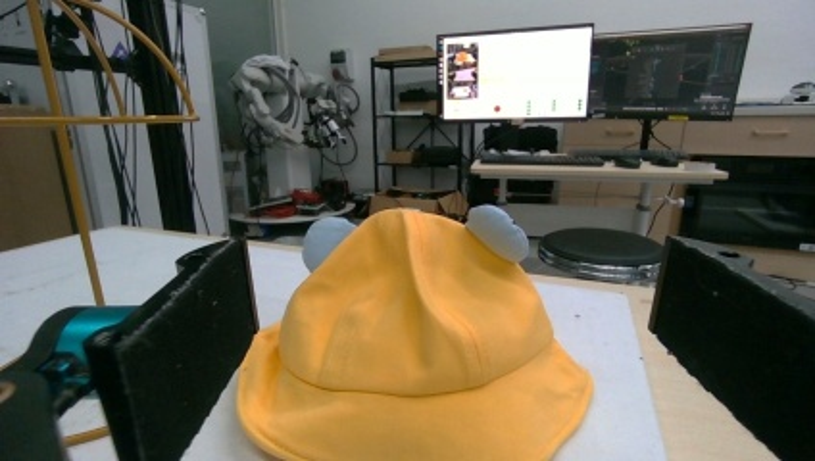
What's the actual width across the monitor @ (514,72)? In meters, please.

0.353

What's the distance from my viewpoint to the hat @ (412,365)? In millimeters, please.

221

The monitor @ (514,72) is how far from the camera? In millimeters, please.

1704

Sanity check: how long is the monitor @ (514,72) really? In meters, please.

0.598

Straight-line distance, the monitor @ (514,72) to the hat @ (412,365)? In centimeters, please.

170.3

